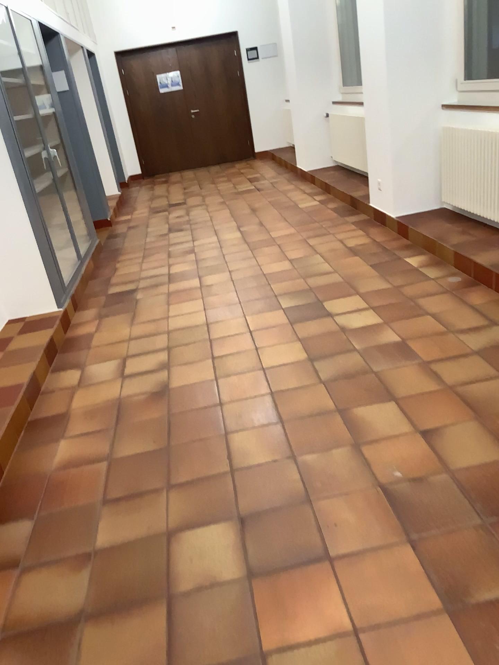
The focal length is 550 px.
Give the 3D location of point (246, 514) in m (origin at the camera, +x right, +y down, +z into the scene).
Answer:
(0.00, 0.64, 1.89)

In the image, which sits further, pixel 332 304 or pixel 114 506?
pixel 332 304

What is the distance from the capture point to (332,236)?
480cm

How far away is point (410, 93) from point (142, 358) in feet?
9.92

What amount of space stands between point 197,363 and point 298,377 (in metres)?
0.61

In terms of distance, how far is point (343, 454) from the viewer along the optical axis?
2.10m

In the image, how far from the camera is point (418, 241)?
425cm

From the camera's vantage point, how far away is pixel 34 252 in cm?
375

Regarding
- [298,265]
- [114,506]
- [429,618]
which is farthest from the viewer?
[298,265]

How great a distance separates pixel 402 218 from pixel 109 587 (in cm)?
393

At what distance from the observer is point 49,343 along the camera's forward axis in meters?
3.45

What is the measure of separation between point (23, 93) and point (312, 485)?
3.29 meters

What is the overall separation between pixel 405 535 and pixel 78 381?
198cm

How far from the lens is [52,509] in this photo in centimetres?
209

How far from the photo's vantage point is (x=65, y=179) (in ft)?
15.5

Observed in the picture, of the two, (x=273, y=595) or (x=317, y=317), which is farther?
(x=317, y=317)

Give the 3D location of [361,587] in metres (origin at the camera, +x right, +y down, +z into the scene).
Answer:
(0.32, 0.74, 1.56)

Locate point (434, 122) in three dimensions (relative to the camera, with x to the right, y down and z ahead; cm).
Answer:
(149, -163, 445)

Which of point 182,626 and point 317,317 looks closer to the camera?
point 182,626

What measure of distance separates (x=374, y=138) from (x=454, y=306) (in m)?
2.10

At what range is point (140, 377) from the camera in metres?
2.98

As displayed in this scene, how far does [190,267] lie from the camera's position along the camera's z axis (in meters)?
4.61

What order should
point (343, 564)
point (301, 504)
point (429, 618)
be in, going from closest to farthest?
1. point (429, 618)
2. point (343, 564)
3. point (301, 504)
